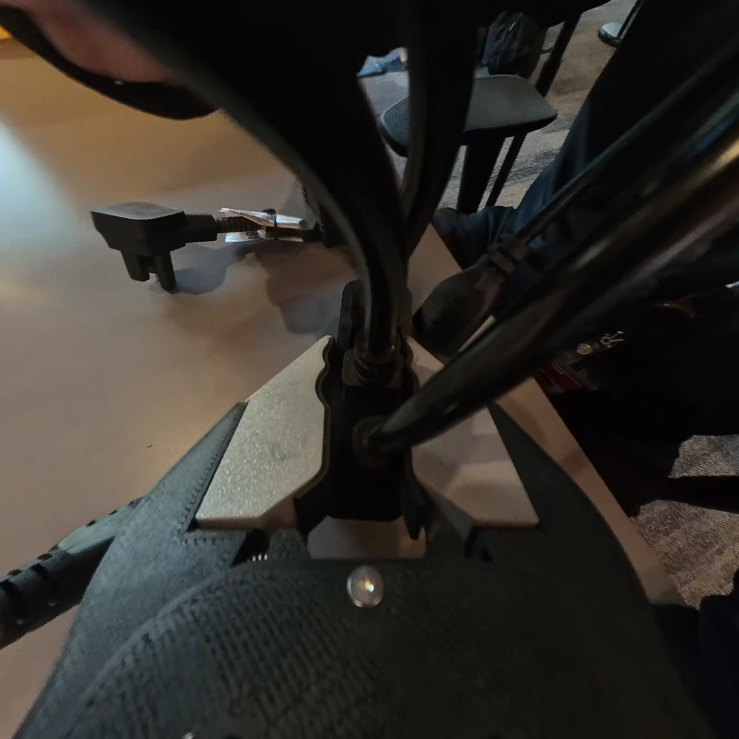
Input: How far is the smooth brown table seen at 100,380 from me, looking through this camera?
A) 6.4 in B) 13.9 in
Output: A
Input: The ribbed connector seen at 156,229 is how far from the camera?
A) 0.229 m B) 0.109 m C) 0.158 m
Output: C
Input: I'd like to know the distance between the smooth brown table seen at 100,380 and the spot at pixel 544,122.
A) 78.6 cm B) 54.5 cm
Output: B
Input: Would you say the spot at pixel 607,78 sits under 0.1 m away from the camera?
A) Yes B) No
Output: B
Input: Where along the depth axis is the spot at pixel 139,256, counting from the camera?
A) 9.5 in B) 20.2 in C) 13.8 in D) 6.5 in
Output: D
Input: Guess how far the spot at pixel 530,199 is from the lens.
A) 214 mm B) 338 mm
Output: B
